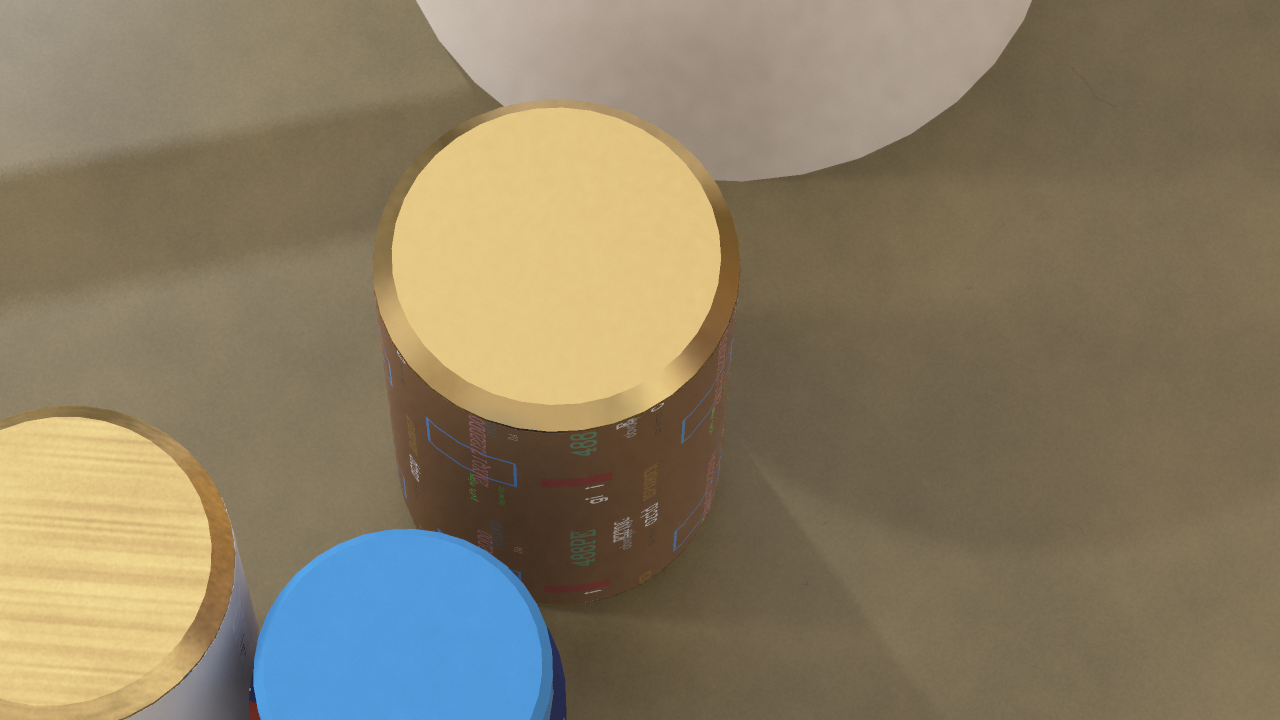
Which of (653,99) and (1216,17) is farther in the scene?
(1216,17)

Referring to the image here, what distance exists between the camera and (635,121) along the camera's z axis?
69.0 centimetres

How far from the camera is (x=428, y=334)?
668 millimetres

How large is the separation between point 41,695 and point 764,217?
246mm

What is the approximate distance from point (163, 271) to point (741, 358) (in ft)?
0.451

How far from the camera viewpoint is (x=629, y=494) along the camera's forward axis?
0.704 metres

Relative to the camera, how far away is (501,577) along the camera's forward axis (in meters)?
0.642

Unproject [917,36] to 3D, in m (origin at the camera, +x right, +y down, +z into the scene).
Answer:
(0.063, -0.073, 0.761)

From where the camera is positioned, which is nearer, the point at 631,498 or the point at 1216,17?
the point at 631,498

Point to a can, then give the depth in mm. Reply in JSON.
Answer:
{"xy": [559, 342], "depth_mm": 668}

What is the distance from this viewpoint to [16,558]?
24.99 inches

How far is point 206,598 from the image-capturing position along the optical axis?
0.633 meters

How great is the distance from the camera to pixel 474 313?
2.198ft

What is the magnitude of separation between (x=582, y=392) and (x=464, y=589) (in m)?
0.049

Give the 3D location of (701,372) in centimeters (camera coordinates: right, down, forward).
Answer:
(1.2, 0.2, 67.3)

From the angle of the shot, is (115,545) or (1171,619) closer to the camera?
(115,545)

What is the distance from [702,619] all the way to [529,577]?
1.74 inches

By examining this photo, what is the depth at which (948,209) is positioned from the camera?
804 millimetres
